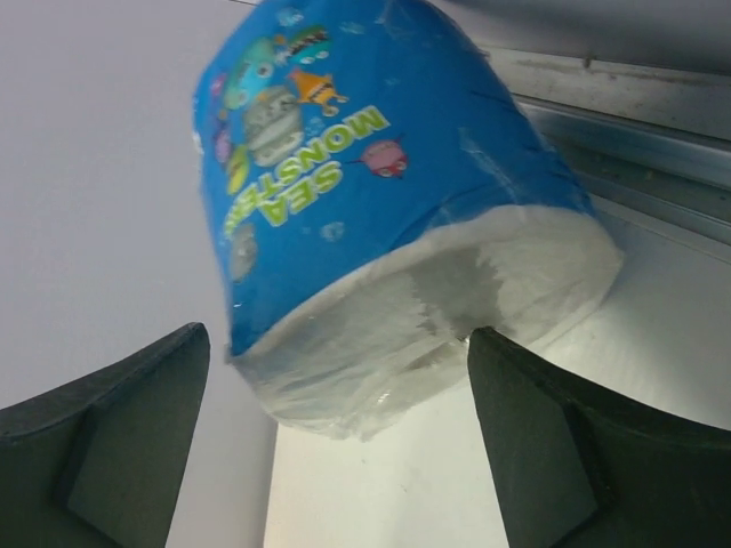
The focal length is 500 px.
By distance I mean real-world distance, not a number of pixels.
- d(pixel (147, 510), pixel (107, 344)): 11.6 inches
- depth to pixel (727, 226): 5.3 inches
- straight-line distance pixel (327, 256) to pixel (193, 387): 2.2 inches
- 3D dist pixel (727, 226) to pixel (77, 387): 6.3 inches
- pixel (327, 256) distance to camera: 4.4 inches
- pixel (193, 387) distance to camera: 5.2 inches
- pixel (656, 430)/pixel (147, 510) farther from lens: pixel (147, 510)
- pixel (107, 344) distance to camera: 14.2 inches
